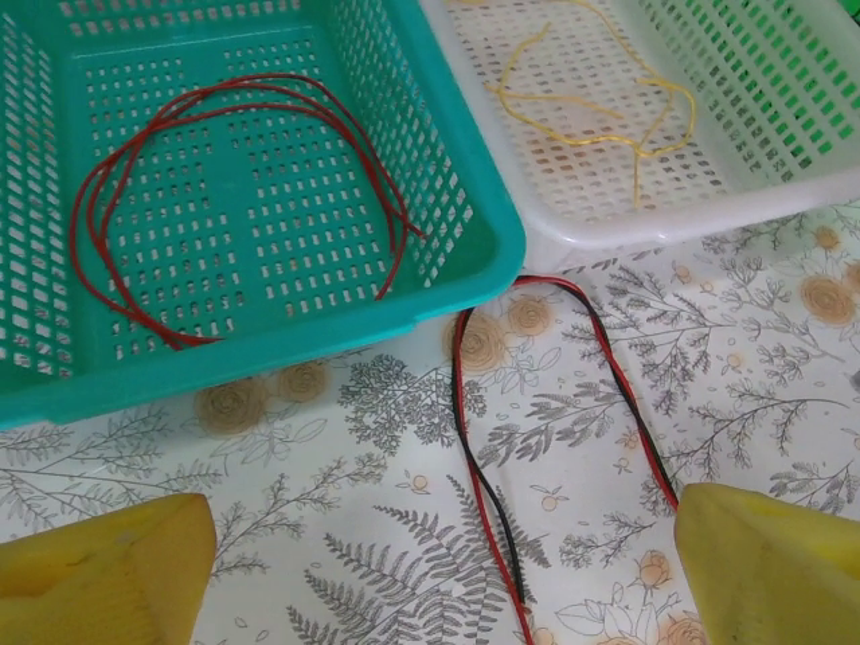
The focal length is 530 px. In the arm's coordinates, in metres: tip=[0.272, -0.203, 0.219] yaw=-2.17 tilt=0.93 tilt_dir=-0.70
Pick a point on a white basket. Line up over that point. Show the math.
White basket: at (672, 215)
Spot straight below the gripper: (395, 562)
Error right in the picture ≈ 0.124 m
Error up in the picture ≈ 0.145 m
Picture right, in the arm's axes = (cos(yaw), sin(yaw)) = (cos(-2.17), sin(-2.17)) = (-0.564, -0.826)
Picture up, in the arm's axes = (-sin(yaw), cos(yaw)) = (0.826, -0.564)
Move = error right × picture right + error up × picture up = 0.124 × (-0.564, -0.826) + 0.145 × (0.826, -0.564) = (0.050, -0.184) m
New position = tip + move = (0.272, -0.203) + (0.050, -0.184) = (0.322, -0.387) m
Length of the move = √(0.050² + (-0.184)²) = 0.191 m
Lined up already (within 0.02 m)? 0.191 ≥ 0.02, so no
